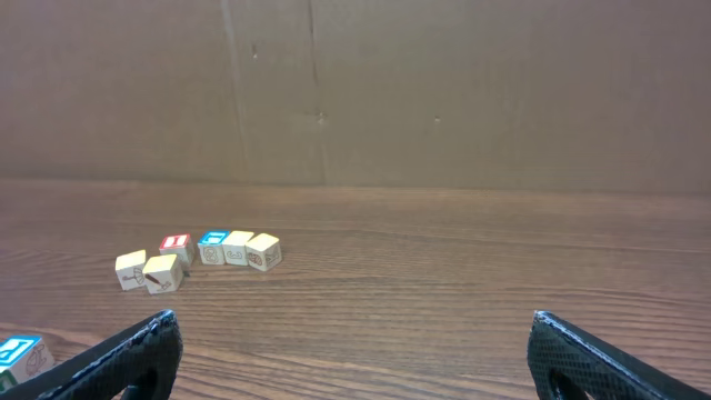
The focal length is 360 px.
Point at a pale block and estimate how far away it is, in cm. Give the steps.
Location: (129, 261)
Opposite edges: (128, 253), (138, 286)
Size in pixels = √((138 − 128)² + (286 − 253)²) = 34 px
Physical size ≈ 4.0 cm
Distance from the camera = focal length × physical size ÷ size in pixels = 360 × 4.0 ÷ 34 = 42.4 cm
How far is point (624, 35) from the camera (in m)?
0.478
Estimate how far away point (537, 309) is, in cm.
34.8
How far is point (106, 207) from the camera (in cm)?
61.8
